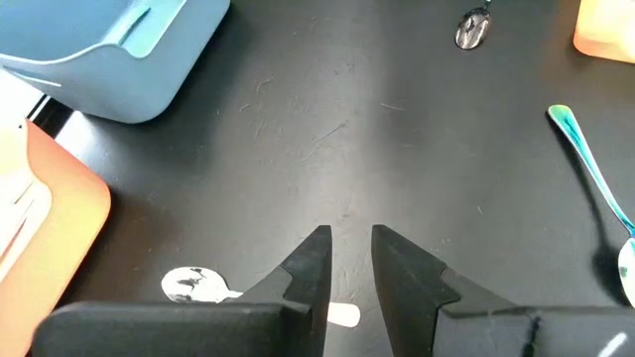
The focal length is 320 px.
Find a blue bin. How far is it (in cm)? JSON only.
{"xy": [104, 53], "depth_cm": 27.9}
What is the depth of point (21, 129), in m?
0.248
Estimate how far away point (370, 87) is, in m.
0.365
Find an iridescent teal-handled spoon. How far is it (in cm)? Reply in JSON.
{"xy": [561, 113], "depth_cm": 31.7}
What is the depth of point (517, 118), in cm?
32.7
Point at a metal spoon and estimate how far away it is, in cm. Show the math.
Position in the image: (474, 23)
Edge pixels: (462, 18), (488, 29)
Apparent size = sqrt((488 - 462)^2 + (29 - 18)^2) = 28 px
Actual size: about 3.4 cm
Depth = focal length * actual size / apparent size = 320 * 3.4 / 28 = 38.9 cm
